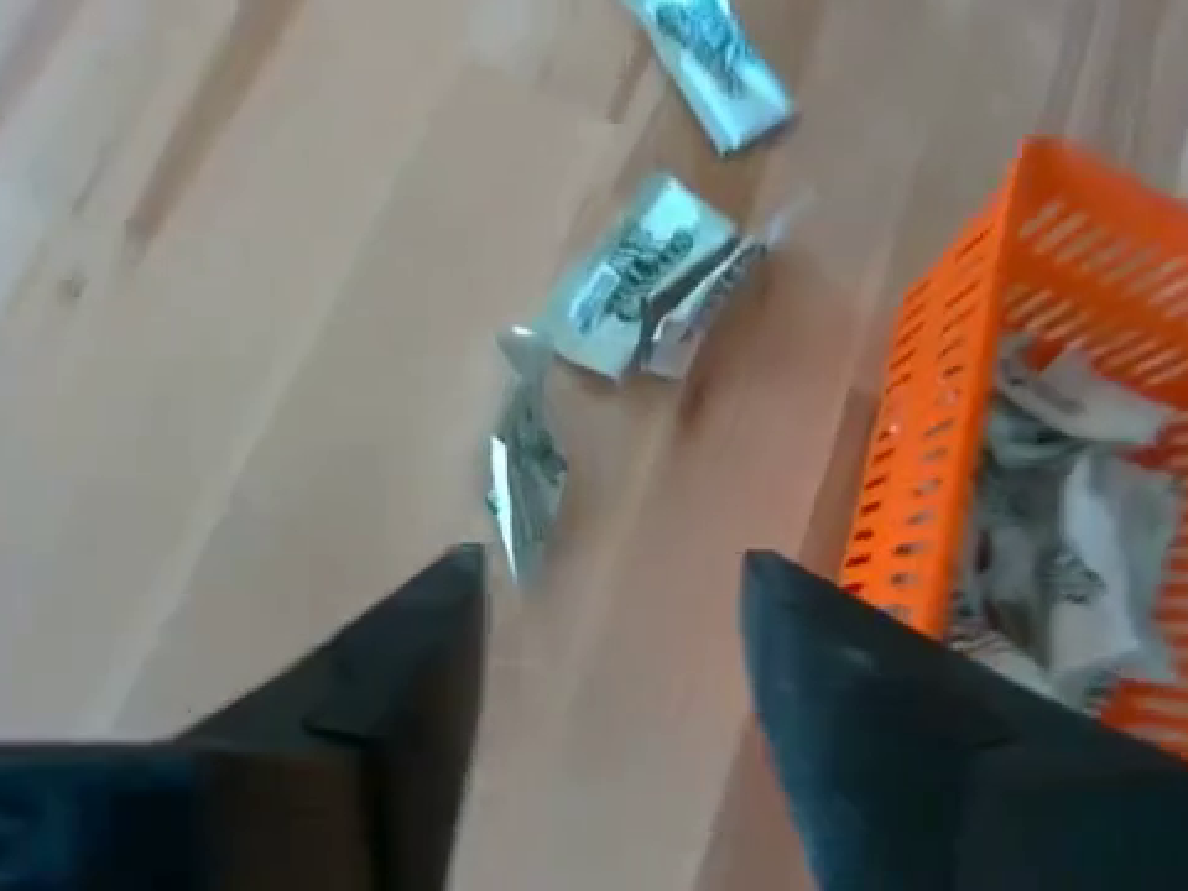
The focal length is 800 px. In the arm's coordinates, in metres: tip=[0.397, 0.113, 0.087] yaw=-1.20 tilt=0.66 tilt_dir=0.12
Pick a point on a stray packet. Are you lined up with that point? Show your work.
Stray packet: at (528, 459)
Where the gripper would land, going straight down: (528, 634)
Error right in the image ≈ -0.002 m
Error up in the image ≈ 0.040 m
Image right, in the arm's axes = (cos(yaw), sin(yaw)) = (cos(-1.20), sin(-1.20)) = (0.362, -0.932)
Image up, in the arm's axes = (-sin(yaw), cos(yaw)) = (0.932, 0.362)
Move = error right * image right + error up * image up = -0.002 * (0.362, -0.932) + 0.040 * (0.932, 0.362) = (0.037, 0.016) m
New position = tip + move = (0.397, 0.113) + (0.037, 0.016) = (0.434, 0.129) m
Length of the move = sqrt(0.037^2 + 0.016^2) = 0.040 m
Lined up (within 0.02 m)? 0.040 >= 0.02, so no
